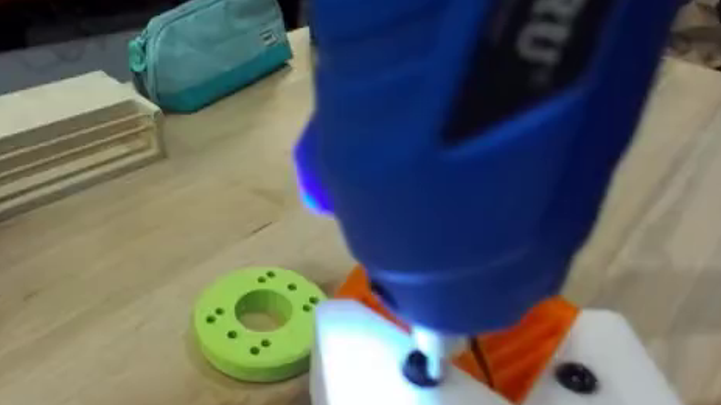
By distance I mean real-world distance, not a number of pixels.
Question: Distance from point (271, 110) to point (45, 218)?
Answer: Somewhere around 27.6 centimetres.

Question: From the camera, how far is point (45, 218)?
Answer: 43.9 centimetres, roughly.

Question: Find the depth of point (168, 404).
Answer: That's 31.5 centimetres.

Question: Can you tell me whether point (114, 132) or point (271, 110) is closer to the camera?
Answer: The nearer one is point (114, 132).

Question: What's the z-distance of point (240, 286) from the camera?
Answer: Point (240, 286) sits about 37.4 centimetres away.

